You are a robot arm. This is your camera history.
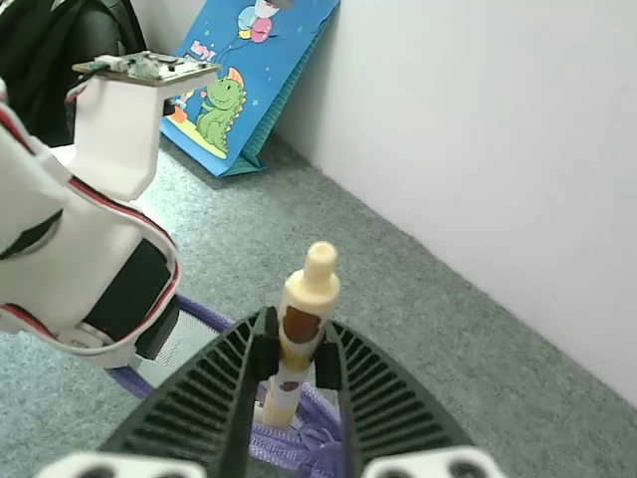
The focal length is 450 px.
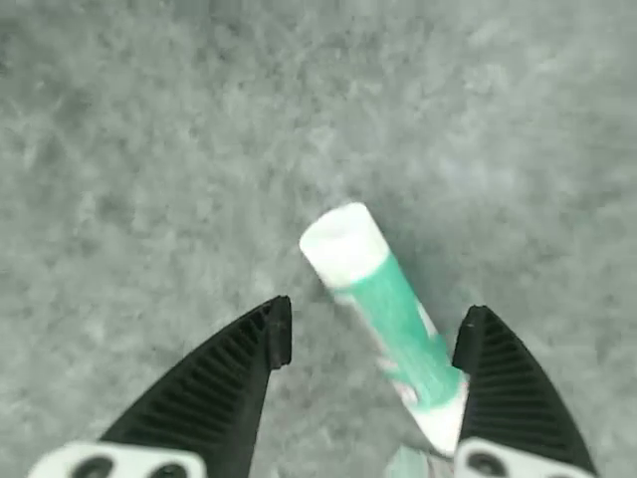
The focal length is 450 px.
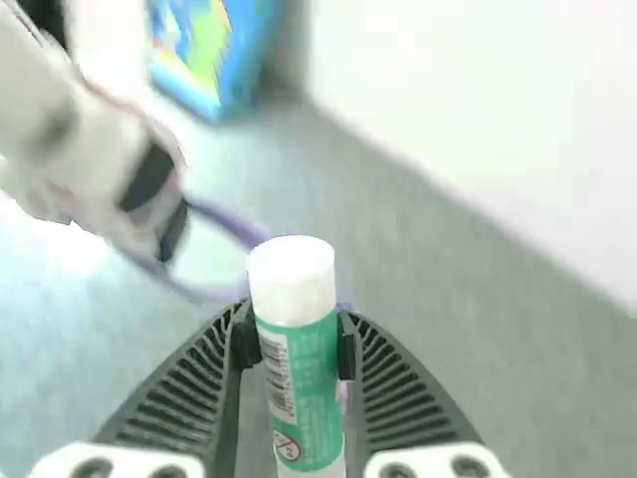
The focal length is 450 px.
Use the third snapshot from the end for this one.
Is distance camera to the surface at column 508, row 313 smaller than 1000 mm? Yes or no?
Yes.
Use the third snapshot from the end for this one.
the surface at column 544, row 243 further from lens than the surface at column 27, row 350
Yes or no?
Yes.
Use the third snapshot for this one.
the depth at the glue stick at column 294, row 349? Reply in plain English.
The distance from the camera to the glue stick at column 294, row 349 is 120 mm.
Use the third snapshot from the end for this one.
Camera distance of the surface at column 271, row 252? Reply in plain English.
The surface at column 271, row 252 has a depth from the camera of 485 mm.
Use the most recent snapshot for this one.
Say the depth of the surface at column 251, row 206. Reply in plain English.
The surface at column 251, row 206 sits 534 mm from the camera.
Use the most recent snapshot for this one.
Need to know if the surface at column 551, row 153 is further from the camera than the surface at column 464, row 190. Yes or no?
No.
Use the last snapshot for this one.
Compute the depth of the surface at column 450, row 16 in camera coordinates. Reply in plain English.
The distance from the camera to the surface at column 450, row 16 is 445 mm.
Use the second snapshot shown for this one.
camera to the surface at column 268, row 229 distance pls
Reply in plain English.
The distance between the camera and the surface at column 268, row 229 comes out to 138 mm.
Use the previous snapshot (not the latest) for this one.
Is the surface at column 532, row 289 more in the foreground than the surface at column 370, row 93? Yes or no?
No.
